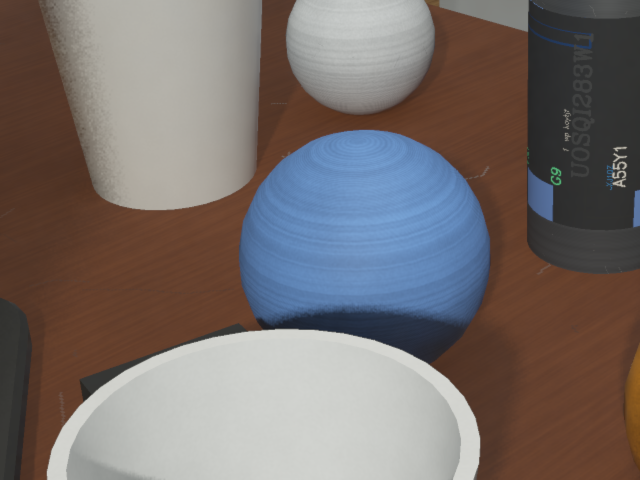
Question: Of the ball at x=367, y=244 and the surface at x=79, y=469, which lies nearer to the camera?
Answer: The surface at x=79, y=469

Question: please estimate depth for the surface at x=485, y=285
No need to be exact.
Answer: ~36cm

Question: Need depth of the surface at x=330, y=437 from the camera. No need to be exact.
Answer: ~25cm

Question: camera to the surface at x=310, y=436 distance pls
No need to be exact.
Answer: ~26cm

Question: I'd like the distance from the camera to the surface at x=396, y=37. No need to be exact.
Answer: ~50cm

